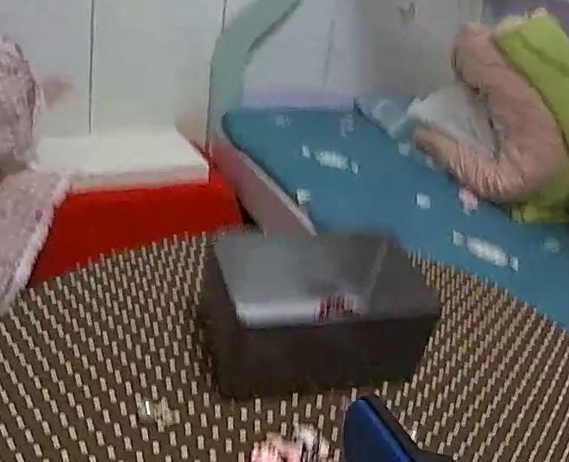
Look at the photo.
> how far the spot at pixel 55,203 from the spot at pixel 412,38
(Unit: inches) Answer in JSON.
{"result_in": 55.4}
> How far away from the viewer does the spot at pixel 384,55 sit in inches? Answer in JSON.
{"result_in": 72.7}
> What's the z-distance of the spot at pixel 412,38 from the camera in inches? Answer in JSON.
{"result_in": 73.4}
